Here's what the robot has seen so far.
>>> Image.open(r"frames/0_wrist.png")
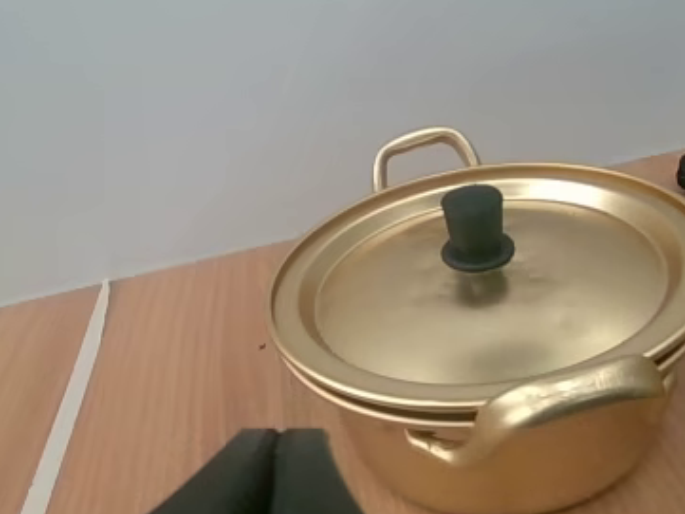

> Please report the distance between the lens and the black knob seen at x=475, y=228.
0.269 meters
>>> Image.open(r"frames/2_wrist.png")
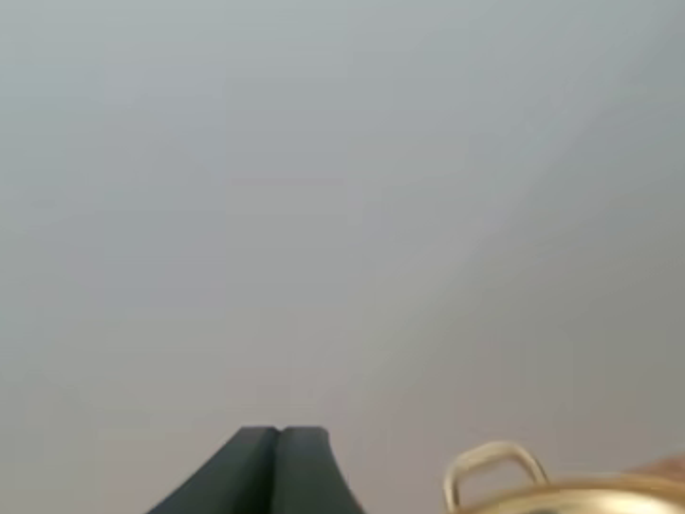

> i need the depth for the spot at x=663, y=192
0.471 meters
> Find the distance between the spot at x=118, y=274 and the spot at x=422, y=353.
0.202 meters
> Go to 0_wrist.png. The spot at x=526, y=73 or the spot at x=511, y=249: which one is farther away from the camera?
the spot at x=526, y=73
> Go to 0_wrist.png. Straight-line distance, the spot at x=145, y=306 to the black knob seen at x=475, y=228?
0.265 meters
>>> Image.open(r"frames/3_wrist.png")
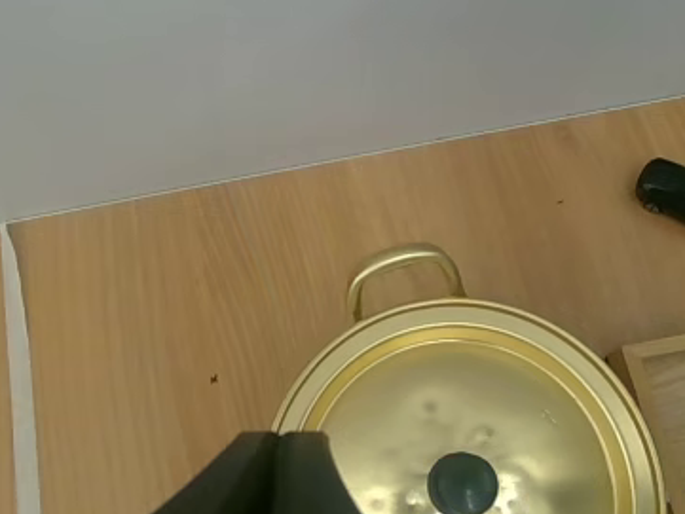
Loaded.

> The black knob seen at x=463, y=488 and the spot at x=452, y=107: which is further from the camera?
the spot at x=452, y=107
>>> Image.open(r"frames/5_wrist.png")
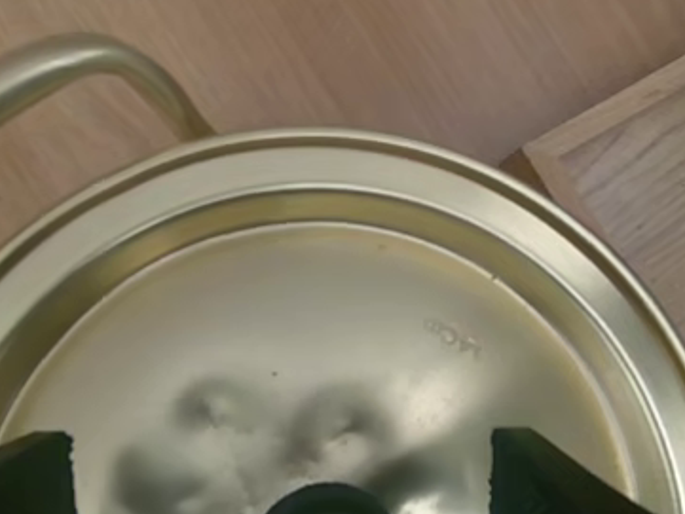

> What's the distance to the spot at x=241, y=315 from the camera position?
0.150 meters
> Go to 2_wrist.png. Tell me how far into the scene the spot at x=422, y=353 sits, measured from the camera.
0.485 meters
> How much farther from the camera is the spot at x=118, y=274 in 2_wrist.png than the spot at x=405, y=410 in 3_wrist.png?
0.143 meters
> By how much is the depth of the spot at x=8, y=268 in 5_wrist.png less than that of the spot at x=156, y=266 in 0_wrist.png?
0.367 meters
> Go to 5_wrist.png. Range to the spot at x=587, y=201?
0.230 meters
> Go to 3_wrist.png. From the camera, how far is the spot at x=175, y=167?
0.427 meters
